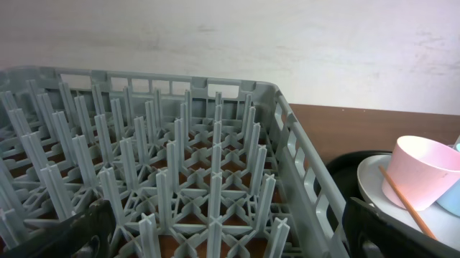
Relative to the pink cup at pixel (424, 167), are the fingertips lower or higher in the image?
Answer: lower
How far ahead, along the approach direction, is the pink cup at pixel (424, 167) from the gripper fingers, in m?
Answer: around 0.160 metres
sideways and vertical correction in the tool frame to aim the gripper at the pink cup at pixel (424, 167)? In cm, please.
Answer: 23.4 centimetres right / 9.1 centimetres down
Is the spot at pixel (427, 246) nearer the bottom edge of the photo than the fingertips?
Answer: yes
